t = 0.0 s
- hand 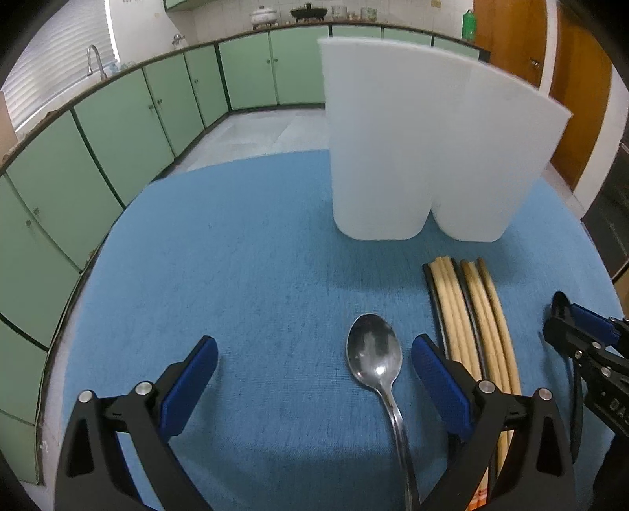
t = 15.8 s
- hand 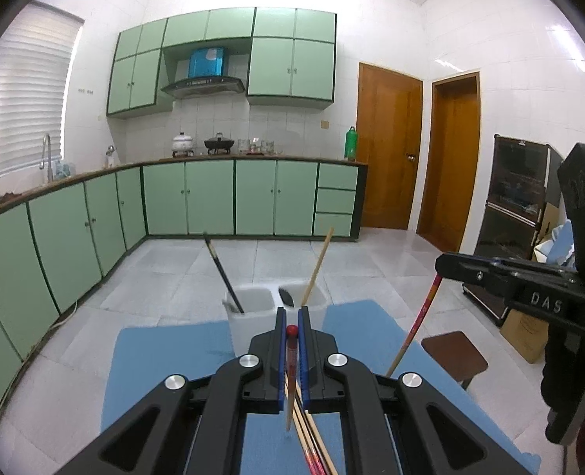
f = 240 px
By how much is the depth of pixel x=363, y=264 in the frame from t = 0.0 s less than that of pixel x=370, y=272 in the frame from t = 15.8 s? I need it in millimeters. 1616 mm
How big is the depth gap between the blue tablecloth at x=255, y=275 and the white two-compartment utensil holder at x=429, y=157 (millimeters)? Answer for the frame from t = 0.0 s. 60 mm
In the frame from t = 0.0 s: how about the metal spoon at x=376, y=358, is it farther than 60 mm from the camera Yep
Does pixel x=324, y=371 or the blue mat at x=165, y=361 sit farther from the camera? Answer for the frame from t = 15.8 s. The blue mat at x=165, y=361
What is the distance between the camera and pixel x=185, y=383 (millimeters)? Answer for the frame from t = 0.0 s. 76 mm
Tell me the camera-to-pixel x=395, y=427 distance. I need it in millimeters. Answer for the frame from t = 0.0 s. 93 mm
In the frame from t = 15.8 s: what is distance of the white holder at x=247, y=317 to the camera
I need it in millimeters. 303 mm
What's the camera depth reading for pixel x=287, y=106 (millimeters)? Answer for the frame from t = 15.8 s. 2283 mm
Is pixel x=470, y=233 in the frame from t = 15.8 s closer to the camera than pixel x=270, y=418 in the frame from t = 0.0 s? Nope
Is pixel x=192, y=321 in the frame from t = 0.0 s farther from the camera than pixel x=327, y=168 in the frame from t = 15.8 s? Nope
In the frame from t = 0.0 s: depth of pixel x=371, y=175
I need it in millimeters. 106 mm
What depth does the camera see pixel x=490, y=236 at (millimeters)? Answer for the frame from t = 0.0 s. 136 mm
